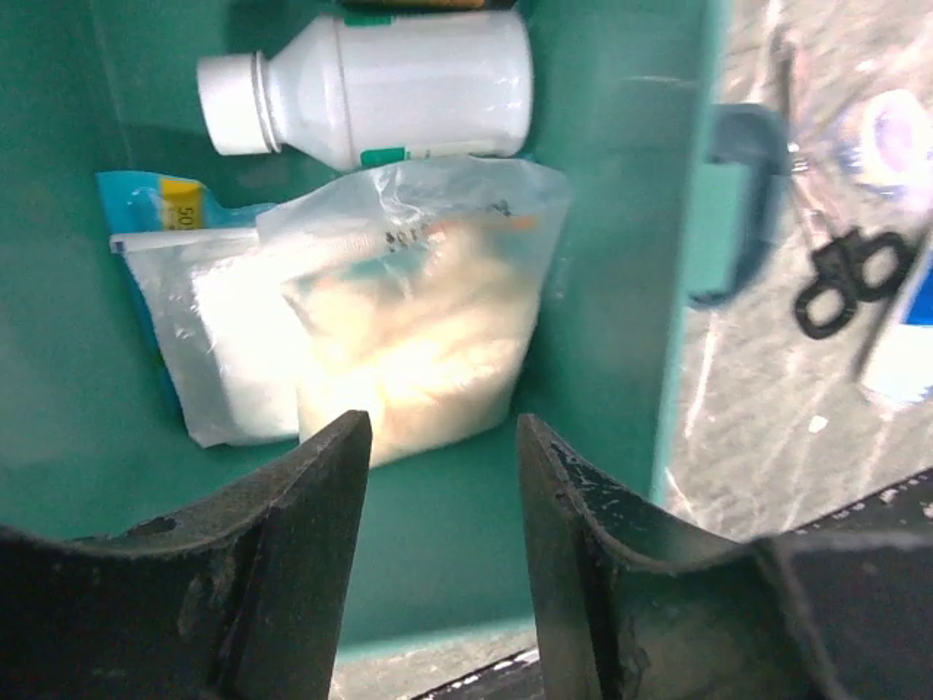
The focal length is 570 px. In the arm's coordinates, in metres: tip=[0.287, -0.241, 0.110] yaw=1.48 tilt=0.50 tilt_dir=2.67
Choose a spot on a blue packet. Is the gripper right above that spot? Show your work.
Blue packet: at (143, 203)
Going straight down, the gripper lands at: (444, 358)
Offset right in the image ≈ -0.095 m
Offset up in the image ≈ 0.049 m
Image right, in the arm's axes = (cos(yaw), sin(yaw)) = (cos(1.48), sin(1.48)) = (0.091, 0.996)
Image up, in the arm's axes = (-sin(yaw), cos(yaw)) = (-0.996, 0.091)
Move = offset right × image right + offset up × image up = -0.095 × (0.091, 0.996) + 0.049 × (-0.996, 0.091) = (-0.057, -0.090) m
Target = tip + move = (0.287, -0.241) + (-0.057, -0.090) = (0.230, -0.331) m
Length of the move = √((-0.057)² + (-0.090)²) = 0.107 m
Lined up (within 0.02 m)? 0.107 ≥ 0.02, so no
